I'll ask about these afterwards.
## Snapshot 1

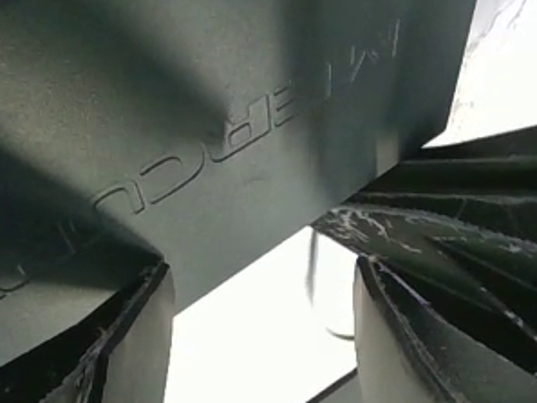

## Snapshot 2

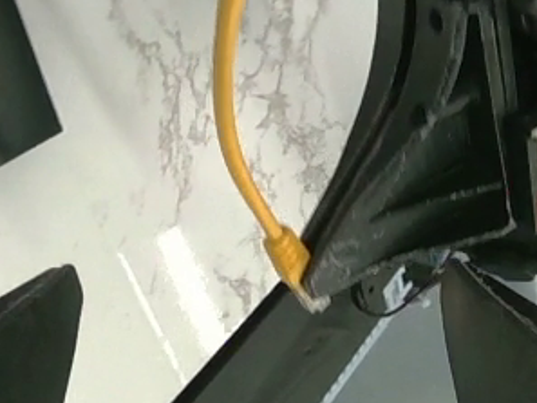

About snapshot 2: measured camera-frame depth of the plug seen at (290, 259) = 25.8 centimetres
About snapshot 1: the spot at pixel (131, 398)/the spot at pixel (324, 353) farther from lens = the spot at pixel (324, 353)
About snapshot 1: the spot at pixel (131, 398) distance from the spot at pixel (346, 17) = 7.5 centimetres
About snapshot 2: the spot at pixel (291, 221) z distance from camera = 49.8 centimetres
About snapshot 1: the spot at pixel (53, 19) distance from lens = 8.8 centimetres
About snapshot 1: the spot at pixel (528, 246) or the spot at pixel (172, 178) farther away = the spot at pixel (528, 246)
